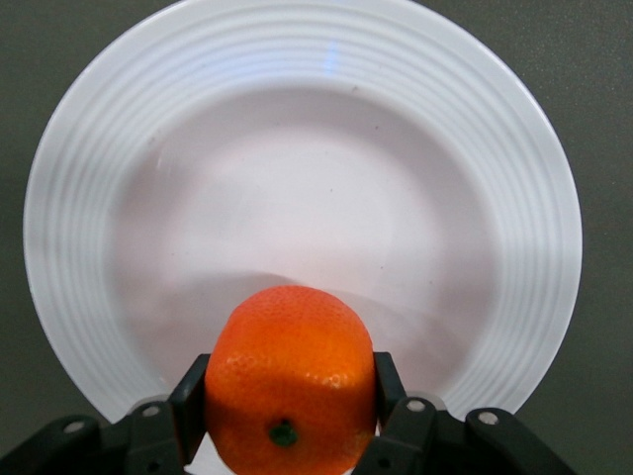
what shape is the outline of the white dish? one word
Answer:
Round
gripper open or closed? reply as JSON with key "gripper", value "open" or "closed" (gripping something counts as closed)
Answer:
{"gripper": "closed"}
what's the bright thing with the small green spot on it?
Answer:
an orange or mandarin
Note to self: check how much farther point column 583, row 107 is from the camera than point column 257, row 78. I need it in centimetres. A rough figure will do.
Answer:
2 cm
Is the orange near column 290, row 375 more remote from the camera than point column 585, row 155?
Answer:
No
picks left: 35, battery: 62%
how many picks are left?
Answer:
35 picks
